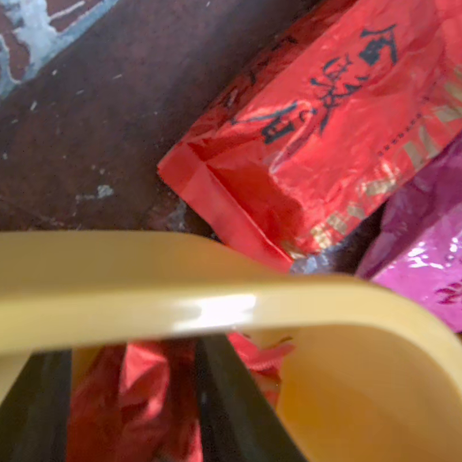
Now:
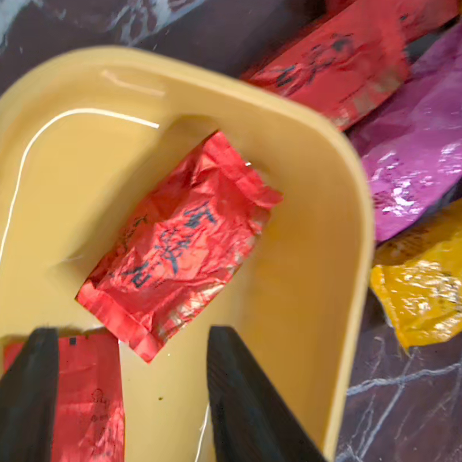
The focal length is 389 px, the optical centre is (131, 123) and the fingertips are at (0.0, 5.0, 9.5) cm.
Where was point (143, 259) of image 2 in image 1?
out of view
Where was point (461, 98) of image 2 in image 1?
out of view
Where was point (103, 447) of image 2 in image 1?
out of view
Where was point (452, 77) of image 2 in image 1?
out of view
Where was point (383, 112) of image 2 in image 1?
[453, 149]
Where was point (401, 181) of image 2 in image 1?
out of view
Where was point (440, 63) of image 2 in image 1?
out of view
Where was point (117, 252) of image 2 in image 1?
out of view
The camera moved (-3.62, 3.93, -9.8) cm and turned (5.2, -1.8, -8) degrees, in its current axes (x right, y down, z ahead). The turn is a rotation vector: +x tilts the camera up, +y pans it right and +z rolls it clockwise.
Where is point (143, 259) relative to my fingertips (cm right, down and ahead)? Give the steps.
In image 1: out of view, so can't triangulate
Depth ≈ 17.1 cm
Right of the camera ≈ 0.5 cm
Down from the camera ≈ 5.6 cm
From the fingertips = (right, down, depth) - fingertips = (0.5, 5.6, 17.1) - (0.0, 5.0, 9.5) = (0.5, 0.6, 7.6) cm
Between the fingers? no
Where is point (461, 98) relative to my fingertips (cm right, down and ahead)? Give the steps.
In image 1: out of view, so can't triangulate
Depth ≈ 20.6 cm
Right of the camera = (x - centre x) * depth / focal length = (461 - 131) * 20.6 / 389 = 17.5 cm
Down from the camera = (y - centre y) * depth / focal length = (98 - 123) * 20.6 / 389 = -1.3 cm
From the fingertips = (right, down, depth) - fingertips = (17.5, -1.3, 20.6) - (0.0, 5.0, 9.5) = (17.5, -6.3, 11.1) cm
Between the fingers? no
